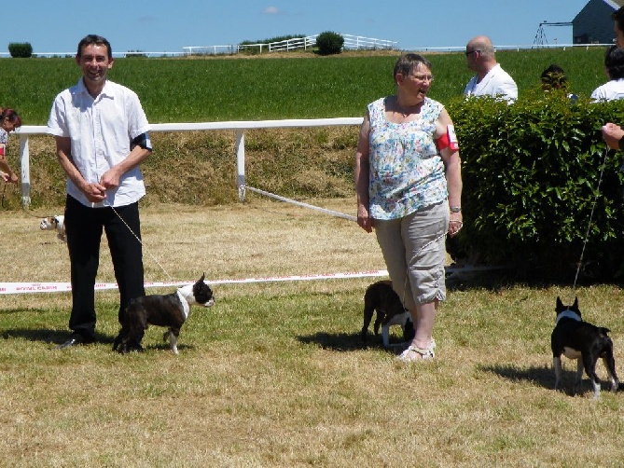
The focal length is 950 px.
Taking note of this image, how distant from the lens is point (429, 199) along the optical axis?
20.3 ft

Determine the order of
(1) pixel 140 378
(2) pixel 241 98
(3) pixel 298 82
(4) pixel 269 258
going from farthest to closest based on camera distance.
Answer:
(3) pixel 298 82
(2) pixel 241 98
(4) pixel 269 258
(1) pixel 140 378

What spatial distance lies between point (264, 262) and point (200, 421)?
558cm

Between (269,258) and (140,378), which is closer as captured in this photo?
(140,378)

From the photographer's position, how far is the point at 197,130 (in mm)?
16202

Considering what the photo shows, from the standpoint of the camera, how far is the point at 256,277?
9.98 meters

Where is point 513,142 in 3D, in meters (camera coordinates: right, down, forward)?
(1.81, -0.83, 8.56)

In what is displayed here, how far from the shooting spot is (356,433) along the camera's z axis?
5.02 metres

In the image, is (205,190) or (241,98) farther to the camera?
(241,98)

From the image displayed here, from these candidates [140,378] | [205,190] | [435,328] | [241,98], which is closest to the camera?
[140,378]

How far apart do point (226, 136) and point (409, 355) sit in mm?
12045

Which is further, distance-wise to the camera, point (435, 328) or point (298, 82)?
point (298, 82)

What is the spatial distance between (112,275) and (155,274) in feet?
1.50

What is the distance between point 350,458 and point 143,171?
1279 centimetres

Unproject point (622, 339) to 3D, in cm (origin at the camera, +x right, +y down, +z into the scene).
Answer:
(230, 78, 704)

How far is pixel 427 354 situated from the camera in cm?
650

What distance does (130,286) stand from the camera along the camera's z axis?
7023 mm

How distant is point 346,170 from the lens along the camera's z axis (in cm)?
1733

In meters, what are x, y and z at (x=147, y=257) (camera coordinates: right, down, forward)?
(-1.93, 0.28, 11.17)

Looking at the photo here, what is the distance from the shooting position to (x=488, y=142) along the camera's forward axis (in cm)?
874

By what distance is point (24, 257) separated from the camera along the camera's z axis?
11342 millimetres

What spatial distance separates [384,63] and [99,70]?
42733mm

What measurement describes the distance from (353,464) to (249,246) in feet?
24.4
